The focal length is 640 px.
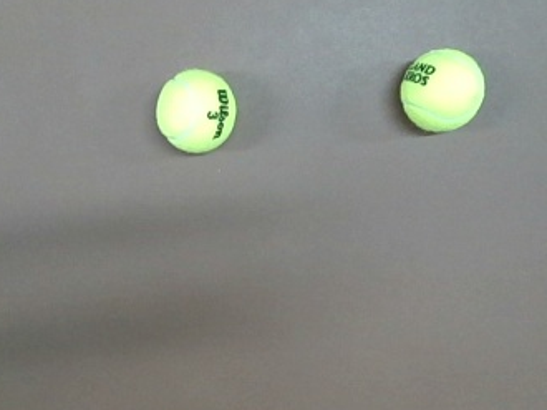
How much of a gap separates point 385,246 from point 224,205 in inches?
6.00

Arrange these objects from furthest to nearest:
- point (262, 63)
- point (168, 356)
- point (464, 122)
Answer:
point (168, 356)
point (262, 63)
point (464, 122)

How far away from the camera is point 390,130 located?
58.0 centimetres

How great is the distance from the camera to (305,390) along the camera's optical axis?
613 mm

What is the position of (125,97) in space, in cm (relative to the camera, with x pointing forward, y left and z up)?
(57.2, 13.3, 9.6)

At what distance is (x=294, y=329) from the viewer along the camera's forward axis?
604 millimetres

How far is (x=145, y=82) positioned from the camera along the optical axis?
0.570 metres

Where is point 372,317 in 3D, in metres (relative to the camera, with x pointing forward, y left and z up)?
(0.604, -0.092, -0.106)

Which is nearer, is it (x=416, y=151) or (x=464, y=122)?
(x=464, y=122)

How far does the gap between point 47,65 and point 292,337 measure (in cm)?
33.5

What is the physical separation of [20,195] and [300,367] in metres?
0.308

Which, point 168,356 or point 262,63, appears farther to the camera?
point 168,356

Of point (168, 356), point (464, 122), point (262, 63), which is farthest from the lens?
point (168, 356)

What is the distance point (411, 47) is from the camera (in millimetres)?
570

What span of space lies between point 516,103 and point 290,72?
0.202 m

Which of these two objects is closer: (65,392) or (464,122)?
(464,122)

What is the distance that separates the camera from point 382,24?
56.7 centimetres

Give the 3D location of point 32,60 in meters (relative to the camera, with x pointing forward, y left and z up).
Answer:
(0.565, 0.215, 0.129)

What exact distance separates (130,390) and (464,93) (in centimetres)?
40.6

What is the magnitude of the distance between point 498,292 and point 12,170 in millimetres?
463

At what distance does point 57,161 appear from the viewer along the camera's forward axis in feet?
1.897

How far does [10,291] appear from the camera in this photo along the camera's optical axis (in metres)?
0.594

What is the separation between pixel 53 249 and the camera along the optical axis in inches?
23.21
